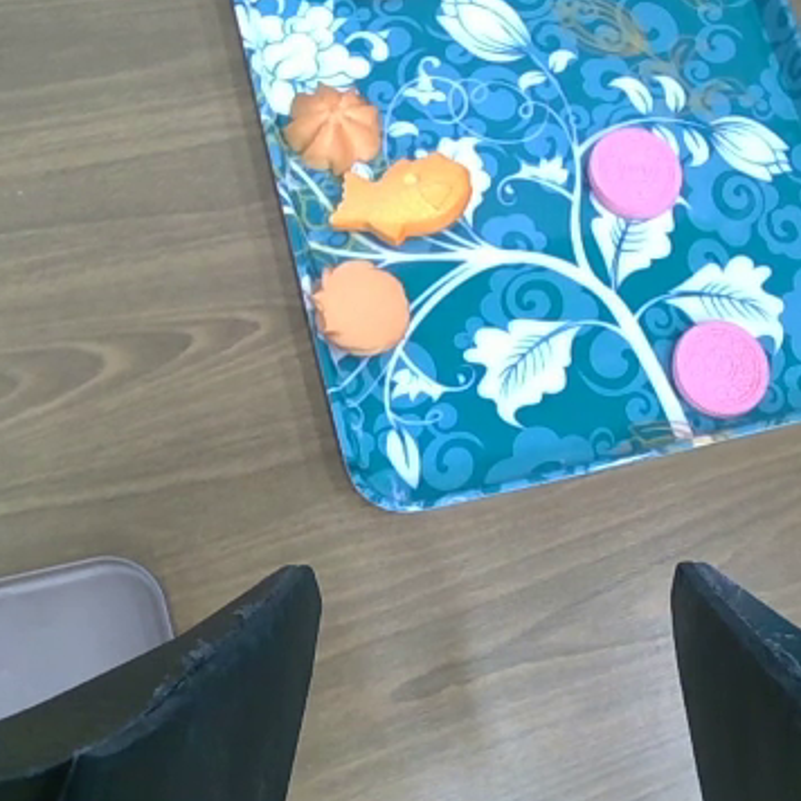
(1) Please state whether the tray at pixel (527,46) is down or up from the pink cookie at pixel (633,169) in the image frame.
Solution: up
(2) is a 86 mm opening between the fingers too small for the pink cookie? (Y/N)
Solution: N
